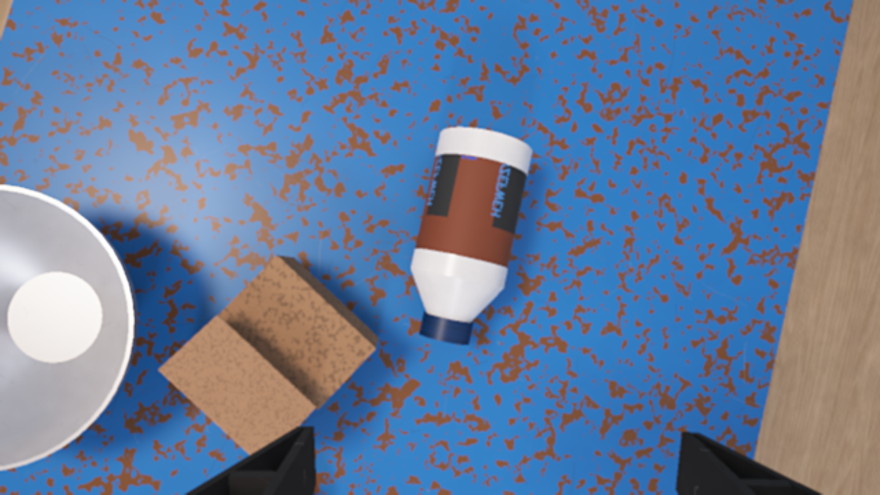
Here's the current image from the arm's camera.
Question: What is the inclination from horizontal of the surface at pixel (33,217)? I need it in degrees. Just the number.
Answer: 54

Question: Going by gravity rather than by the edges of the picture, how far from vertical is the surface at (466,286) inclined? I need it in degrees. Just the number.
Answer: 58

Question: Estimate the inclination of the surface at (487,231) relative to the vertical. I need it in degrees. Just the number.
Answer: 73

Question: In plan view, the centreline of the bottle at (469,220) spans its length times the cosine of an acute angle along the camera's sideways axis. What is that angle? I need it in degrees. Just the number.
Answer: 78

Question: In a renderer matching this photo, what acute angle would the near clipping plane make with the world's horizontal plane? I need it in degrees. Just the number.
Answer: 5

